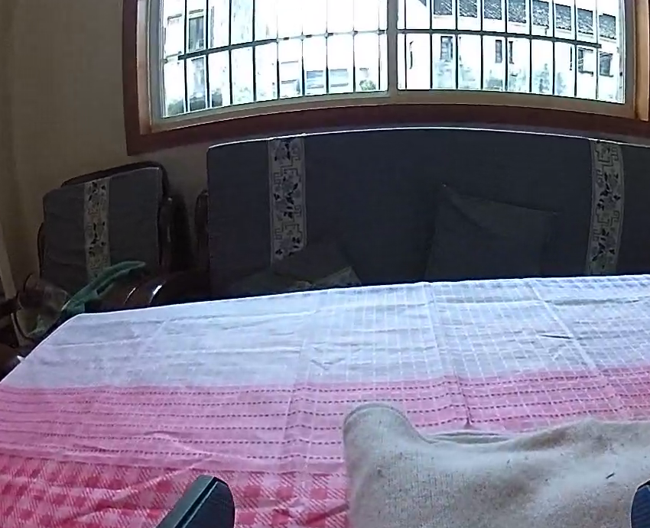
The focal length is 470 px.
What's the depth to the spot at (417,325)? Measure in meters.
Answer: ~0.571 m
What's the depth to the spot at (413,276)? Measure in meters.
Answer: ~1.413 m
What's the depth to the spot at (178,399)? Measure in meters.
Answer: ~0.464 m
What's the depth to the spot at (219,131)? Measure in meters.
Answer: ~1.610 m
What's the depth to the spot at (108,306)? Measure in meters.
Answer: ~1.114 m
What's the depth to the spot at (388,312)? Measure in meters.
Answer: ~0.614 m
